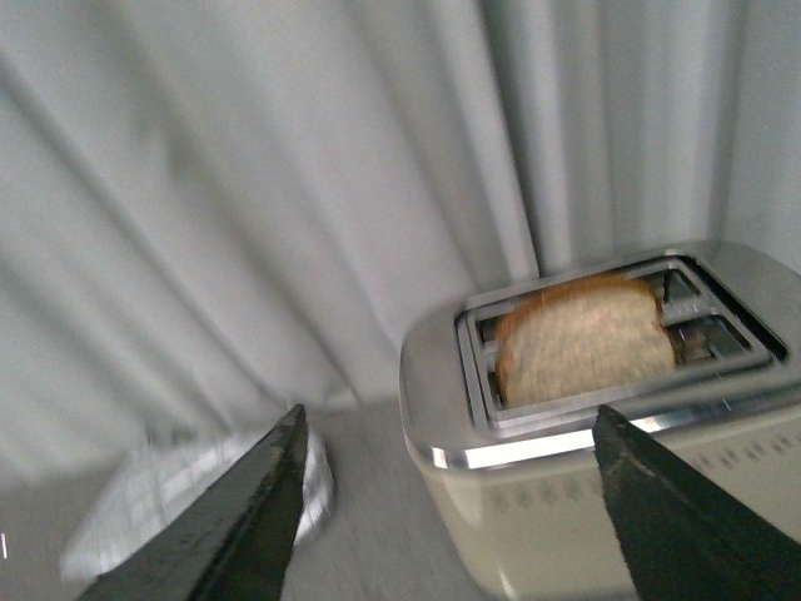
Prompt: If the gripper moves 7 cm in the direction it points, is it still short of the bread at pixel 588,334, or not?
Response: Yes.

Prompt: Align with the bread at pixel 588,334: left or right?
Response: Right, as far as I can tell.

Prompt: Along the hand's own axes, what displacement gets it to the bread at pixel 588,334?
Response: Go 9.2 cm right, 7.7 cm down and 14.8 cm forward.

